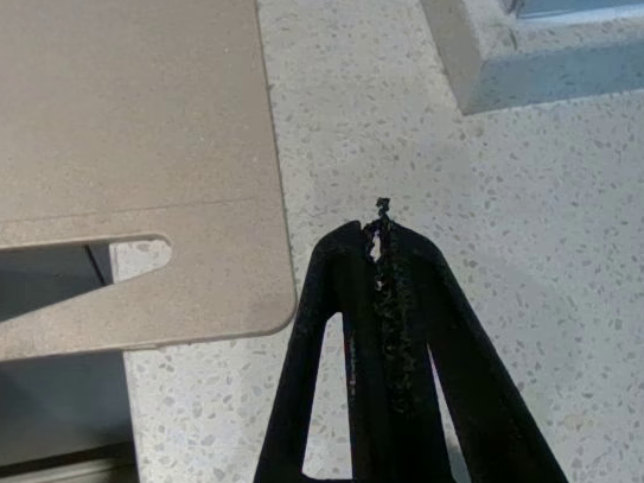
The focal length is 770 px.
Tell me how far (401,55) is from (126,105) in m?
0.13

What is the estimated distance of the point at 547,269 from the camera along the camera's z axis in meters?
0.33

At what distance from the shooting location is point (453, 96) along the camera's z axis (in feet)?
1.19

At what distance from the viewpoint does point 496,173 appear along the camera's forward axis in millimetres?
346

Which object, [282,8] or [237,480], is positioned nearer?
[237,480]

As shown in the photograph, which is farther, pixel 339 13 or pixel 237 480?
pixel 339 13

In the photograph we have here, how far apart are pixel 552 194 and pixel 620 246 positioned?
0.122 ft

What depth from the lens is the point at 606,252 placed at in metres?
0.33

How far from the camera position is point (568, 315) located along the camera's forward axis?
317 mm

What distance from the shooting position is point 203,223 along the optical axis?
31.3cm

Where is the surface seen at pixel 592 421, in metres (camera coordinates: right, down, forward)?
(0.105, 0.071, 0.297)

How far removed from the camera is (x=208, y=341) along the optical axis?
0.969 ft

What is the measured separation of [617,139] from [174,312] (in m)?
0.22

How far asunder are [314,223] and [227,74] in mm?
85

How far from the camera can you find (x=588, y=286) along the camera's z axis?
32.3 centimetres

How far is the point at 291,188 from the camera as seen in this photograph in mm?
331

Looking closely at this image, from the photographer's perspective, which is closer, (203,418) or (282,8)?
(203,418)

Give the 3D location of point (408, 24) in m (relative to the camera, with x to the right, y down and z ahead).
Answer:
(0.042, -0.107, 0.382)

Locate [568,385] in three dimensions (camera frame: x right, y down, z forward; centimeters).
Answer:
(9.8, 5.7, 30.3)

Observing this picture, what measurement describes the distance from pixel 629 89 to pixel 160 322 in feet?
0.81

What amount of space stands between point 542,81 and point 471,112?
0.03m
